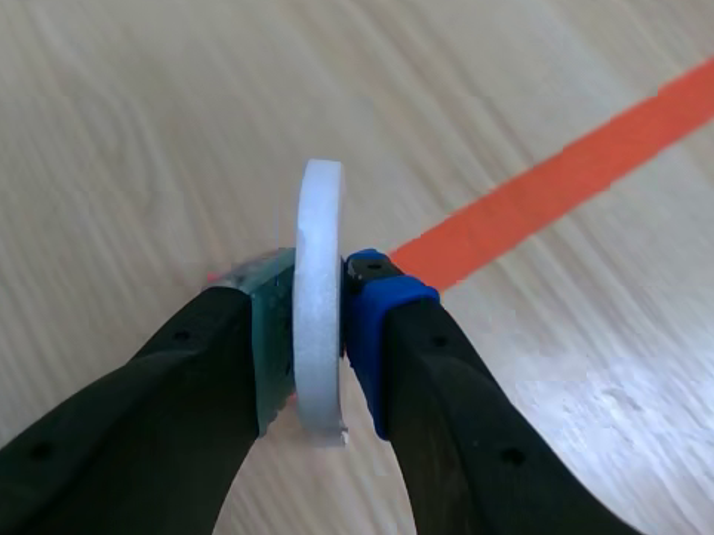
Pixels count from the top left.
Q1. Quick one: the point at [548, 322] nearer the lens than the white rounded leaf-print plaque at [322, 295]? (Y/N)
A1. N

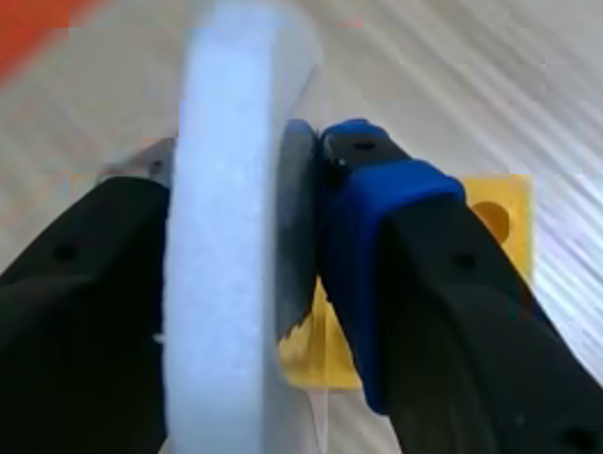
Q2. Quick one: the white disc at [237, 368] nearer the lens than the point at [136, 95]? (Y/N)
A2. Y

